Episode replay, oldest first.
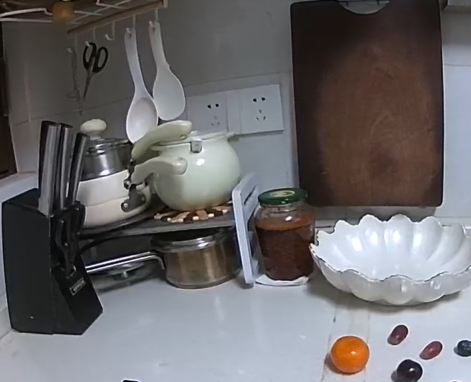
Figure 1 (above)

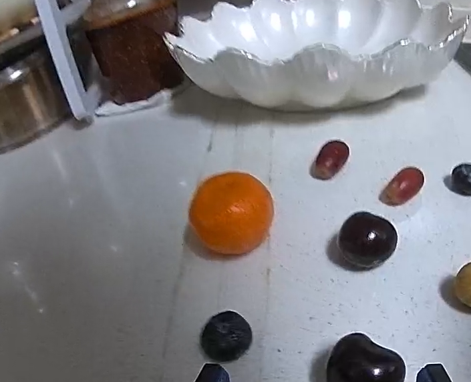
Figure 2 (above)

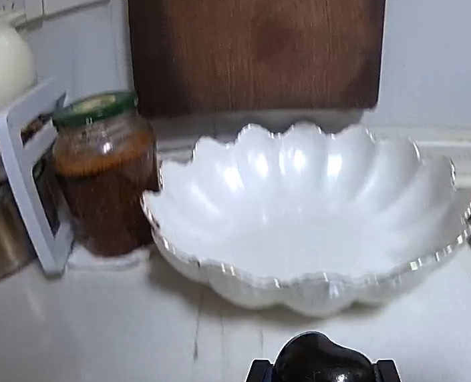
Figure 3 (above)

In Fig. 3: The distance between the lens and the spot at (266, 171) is 0.461m.
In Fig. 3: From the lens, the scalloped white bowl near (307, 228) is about 0.393m away.
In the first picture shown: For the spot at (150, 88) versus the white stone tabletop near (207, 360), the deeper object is the spot at (150, 88).
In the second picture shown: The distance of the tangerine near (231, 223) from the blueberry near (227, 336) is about 0.058m.
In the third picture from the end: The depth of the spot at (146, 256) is 0.733m.
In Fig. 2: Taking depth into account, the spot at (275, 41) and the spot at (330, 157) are 0.266m apart.
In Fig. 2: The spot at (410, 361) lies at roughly 0.146m from the camera.
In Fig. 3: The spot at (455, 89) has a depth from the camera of 0.452m.
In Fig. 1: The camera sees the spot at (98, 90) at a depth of 0.798m.
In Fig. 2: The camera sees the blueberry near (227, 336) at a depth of 0.164m.
